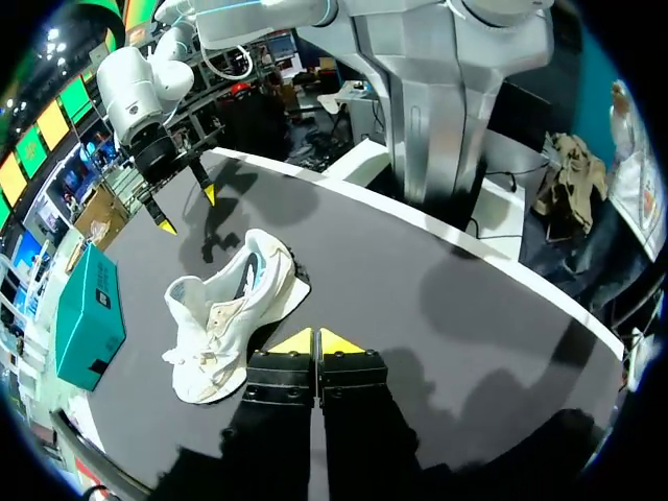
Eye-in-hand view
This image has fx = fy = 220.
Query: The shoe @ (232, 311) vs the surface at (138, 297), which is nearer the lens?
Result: the shoe @ (232, 311)
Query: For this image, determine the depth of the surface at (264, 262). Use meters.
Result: about 0.276 meters
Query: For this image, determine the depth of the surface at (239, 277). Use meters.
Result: about 0.303 meters
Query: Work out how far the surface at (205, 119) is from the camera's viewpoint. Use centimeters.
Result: about 187.4 centimeters
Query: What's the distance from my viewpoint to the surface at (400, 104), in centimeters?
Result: about 50.2 centimeters
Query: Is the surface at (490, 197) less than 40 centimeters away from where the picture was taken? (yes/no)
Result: no
